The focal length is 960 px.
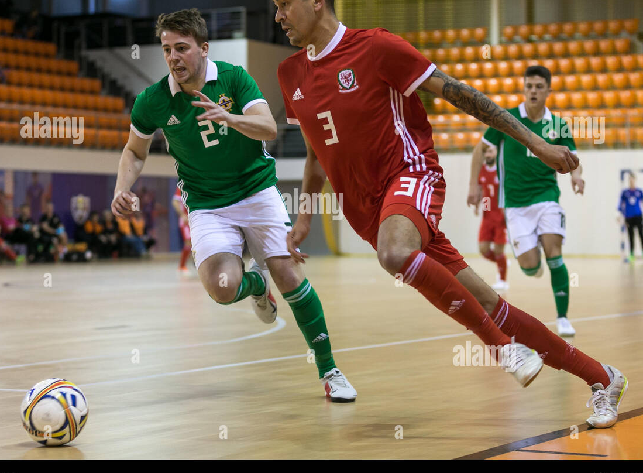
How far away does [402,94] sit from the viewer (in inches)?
181

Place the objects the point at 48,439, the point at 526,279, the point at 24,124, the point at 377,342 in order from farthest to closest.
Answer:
the point at 24,124, the point at 526,279, the point at 377,342, the point at 48,439

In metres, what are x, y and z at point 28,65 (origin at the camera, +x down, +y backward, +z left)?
(-4.72, -26.46, 8.07)

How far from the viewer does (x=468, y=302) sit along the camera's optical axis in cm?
410

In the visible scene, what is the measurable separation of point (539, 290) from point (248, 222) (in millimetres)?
9051

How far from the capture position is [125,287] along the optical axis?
1501 cm

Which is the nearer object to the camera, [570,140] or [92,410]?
[92,410]

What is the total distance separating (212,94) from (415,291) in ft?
28.2

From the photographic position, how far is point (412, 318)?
10116 millimetres

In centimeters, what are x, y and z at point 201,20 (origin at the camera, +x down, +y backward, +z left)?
(-122, -543, 68)

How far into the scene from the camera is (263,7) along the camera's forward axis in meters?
35.4

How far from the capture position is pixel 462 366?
666cm

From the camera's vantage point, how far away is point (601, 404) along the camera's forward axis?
4462mm

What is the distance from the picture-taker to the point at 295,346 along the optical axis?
311 inches

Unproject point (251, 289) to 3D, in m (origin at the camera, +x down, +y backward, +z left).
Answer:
(0.32, -5.73, 0.42)

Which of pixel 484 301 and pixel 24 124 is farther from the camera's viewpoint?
pixel 24 124

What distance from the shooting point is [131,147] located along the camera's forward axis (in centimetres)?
556

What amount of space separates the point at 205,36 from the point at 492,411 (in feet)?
8.57

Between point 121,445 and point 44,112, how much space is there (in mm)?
21408

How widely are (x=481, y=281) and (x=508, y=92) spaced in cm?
2296

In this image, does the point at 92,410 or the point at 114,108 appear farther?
the point at 114,108

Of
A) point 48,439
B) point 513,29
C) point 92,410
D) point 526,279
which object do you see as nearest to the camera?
point 48,439

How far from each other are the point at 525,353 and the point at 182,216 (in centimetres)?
1407
